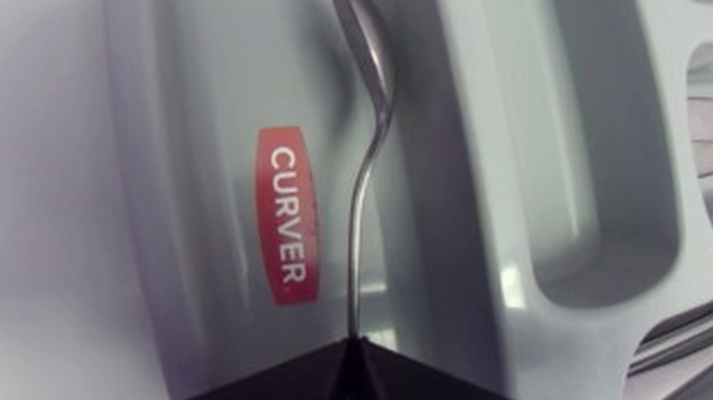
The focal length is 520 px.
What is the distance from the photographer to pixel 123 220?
0.397ft

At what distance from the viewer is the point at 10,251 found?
0.374 ft

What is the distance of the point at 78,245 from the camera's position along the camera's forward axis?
0.388 feet

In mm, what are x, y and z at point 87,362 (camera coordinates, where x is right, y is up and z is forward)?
(-71, -42, 118)

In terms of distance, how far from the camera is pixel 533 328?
98 mm

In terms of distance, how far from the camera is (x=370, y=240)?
0.128 meters

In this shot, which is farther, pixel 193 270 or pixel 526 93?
pixel 526 93

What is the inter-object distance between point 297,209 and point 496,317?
0.181 ft

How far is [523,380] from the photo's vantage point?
0.320 feet

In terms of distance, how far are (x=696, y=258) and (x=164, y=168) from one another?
120 mm

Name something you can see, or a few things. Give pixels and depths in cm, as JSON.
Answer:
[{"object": "red label", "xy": [286, 213], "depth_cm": 12.6}, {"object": "gripped spoon", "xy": [376, 59], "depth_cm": 11.1}]

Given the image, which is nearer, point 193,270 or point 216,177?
point 193,270

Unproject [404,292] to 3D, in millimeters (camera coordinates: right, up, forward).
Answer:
(12, -23, 127)

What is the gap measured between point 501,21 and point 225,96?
0.075 metres

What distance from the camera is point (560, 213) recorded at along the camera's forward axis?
0.131m

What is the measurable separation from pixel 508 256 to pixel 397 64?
5.1 centimetres

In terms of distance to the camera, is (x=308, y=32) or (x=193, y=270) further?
(x=308, y=32)

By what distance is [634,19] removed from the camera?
103 mm
